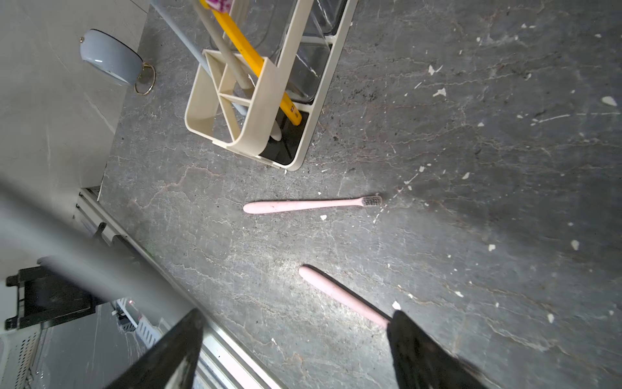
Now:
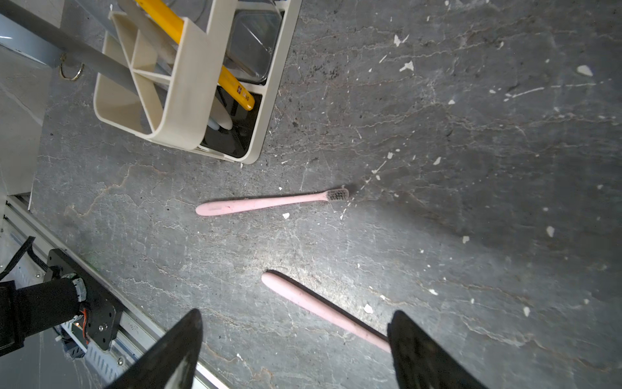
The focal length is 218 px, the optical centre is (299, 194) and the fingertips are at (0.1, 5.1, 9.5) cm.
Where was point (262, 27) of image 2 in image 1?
[308, 55]
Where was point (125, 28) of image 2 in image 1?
[214, 62]
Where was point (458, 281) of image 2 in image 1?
[483, 286]
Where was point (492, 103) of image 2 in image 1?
[519, 126]
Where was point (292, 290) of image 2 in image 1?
[326, 283]
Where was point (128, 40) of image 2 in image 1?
[216, 71]
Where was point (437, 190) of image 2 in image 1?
[465, 201]
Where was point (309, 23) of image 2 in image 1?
[352, 54]
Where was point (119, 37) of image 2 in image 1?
[210, 69]
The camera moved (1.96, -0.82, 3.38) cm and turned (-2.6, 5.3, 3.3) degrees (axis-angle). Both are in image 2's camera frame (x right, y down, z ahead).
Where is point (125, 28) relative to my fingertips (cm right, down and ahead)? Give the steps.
Match in image 1: (214, 62)
Lens distortion: small
With the camera's turn undone = (214, 62) rotated by (2.6, -5.3, -3.3) degrees = (178, 48)
Disparity in x = 178 - 125 = 53 px
Pixels from centre = 178 - 299 = -121 px
Depth = (focal length * move right - pixels from centre * move ahead) / disparity = (218 * 1.96 - (-121) * 3.38) / 53 = (427.28 - (-408.98)) / 53 = 836.26 / 53 = 15.8 cm
Right of the camera ~ -12.6 cm
Down from the camera ~ -11.3 cm
From the fingertips = (right, down, depth) - fingertips = (-12.6, -11.3, 15.8) - (0.1, 5.1, 9.5) = (-12.7, -16.4, 6.3) cm
Between the fingers? no
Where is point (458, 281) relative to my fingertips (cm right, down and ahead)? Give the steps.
Match in image 1: (483, 286)
Lens distortion: small
With the camera's turn undone = (483, 286) rotated by (2.6, -5.3, -3.3) degrees = (453, 259)
Disparity in y = 259 - 281 = -22 px
Pixels from centre = 259 - 194 = 65 px
Depth = (focal length * move down - pixels from centre * move ahead) / disparity = (218 * (-0.82) - 65 * 3.38) / (-22) = (-178.76 - 219.7) / (-22) = -398.46 / (-22) = 18.1 cm
Right of the camera ~ 13.3 cm
Down from the camera ~ 6.7 cm
From the fingertips = (right, down, depth) - fingertips = (13.3, 6.7, 18.1) - (0.1, 5.1, 9.5) = (13.2, 1.6, 8.6) cm
Between the fingers? no
